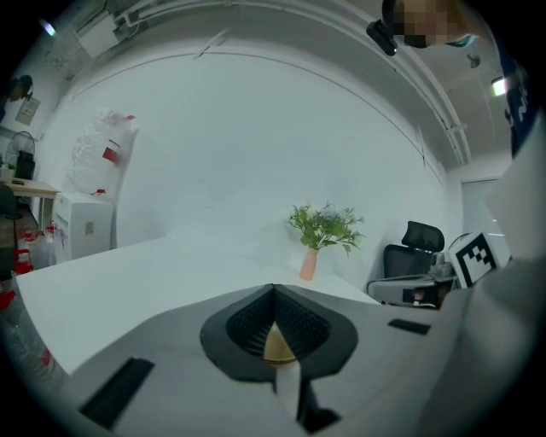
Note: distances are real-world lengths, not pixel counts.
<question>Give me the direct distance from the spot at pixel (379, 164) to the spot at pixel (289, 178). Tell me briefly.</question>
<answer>Roughly 0.724m.</answer>
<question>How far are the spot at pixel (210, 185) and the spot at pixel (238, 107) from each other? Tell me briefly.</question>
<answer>Looks like 0.480m.</answer>
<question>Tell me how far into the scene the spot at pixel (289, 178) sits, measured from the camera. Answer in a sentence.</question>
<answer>The spot at pixel (289, 178) sits about 0.626m away.</answer>
